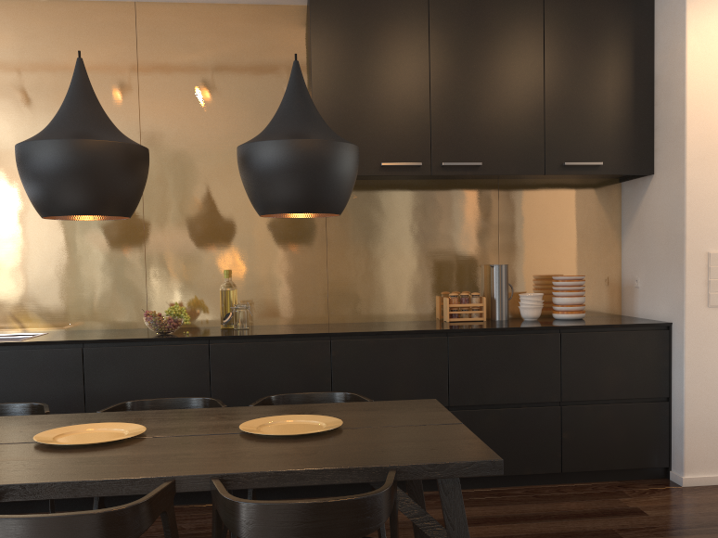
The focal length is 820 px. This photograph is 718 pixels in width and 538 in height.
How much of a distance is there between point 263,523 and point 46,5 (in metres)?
3.92

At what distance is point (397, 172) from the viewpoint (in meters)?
4.58

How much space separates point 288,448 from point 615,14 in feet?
11.1

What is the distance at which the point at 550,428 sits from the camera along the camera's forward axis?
174 inches

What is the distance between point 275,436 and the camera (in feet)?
8.88

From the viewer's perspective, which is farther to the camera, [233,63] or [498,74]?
[233,63]

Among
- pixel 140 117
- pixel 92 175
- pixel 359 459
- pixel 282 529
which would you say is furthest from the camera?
pixel 140 117

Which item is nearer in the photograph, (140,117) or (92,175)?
(92,175)

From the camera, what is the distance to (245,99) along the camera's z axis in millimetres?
4977

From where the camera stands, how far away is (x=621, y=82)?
15.4 feet

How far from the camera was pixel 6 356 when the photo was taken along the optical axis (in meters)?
4.18

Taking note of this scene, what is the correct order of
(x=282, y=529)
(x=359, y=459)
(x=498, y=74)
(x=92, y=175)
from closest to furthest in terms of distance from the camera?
1. (x=282, y=529)
2. (x=359, y=459)
3. (x=92, y=175)
4. (x=498, y=74)

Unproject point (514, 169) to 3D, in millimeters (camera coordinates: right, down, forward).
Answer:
(877, -561, 4634)

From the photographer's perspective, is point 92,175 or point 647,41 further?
point 647,41

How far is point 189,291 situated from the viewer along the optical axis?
4951 millimetres

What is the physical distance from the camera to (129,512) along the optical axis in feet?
6.50

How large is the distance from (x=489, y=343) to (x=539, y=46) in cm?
169

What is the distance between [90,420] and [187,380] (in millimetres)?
1175

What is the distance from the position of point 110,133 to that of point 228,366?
1.86 meters

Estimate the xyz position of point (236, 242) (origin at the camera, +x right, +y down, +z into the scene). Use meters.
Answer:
(-0.73, -0.16, 4.97)

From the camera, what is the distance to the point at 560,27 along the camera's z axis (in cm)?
465

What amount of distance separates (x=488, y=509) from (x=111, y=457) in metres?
2.19

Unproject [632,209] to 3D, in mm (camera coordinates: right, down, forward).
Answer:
(1683, -368, 5013)
